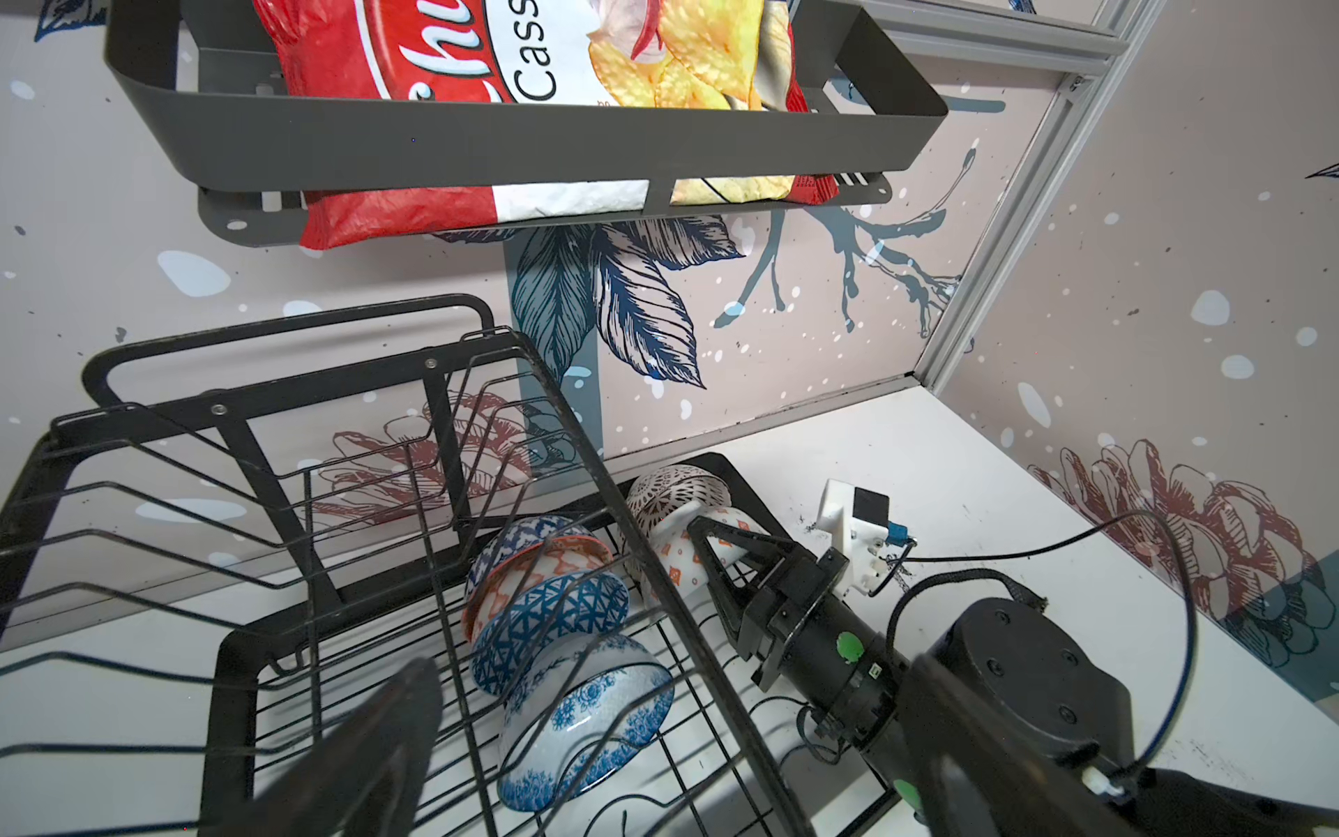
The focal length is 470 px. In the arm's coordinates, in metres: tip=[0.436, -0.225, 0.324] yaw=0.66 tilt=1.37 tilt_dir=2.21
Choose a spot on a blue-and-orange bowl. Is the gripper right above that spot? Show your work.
Blue-and-orange bowl: at (536, 558)
Going straight down, the gripper lands: below the picture
Error right in the picture ≈ -0.066 m
Error up in the picture ≈ 0.151 m
Picture right, in the arm's axes = (cos(yaw), sin(yaw)) = (cos(0.66), sin(0.66)) = (0.790, 0.613)
Picture up, in the arm's axes = (-sin(yaw), cos(yaw)) = (-0.613, 0.790)
Move = error right * picture right + error up * picture up = -0.066 * (0.790, 0.613) + 0.151 * (-0.613, 0.790) = (-0.145, 0.079) m
New position = tip + move = (0.436, -0.225) + (-0.145, 0.079) = (0.291, -0.146) m
Length of the move = sqrt((-0.145)^2 + 0.079^2) = 0.165 m
Lined up (within 0.02 m)? 0.165 >= 0.02, so no
